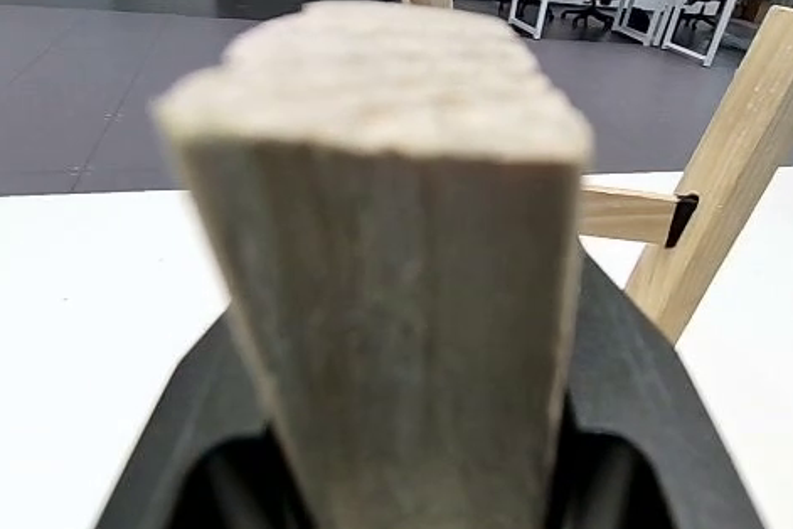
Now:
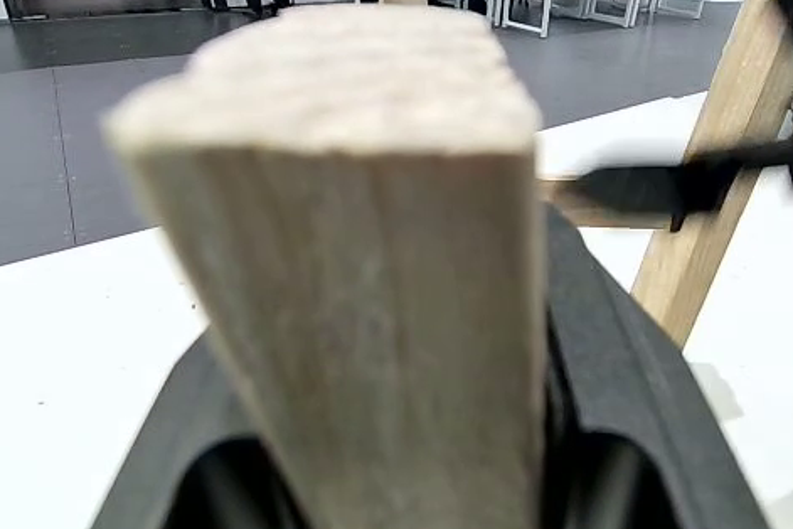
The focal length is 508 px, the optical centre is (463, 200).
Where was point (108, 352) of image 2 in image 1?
hidden
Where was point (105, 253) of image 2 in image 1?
hidden
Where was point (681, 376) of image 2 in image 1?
on the gripper
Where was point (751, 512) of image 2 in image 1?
on the gripper
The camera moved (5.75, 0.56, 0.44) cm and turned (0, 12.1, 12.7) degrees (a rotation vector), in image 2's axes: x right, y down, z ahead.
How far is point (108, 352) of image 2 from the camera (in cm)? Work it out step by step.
Same point in image 1: hidden, so can't triangulate
Depth ≈ 31.4 cm
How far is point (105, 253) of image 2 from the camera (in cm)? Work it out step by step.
Same point in image 1: hidden, so can't triangulate
Depth ≈ 39.9 cm
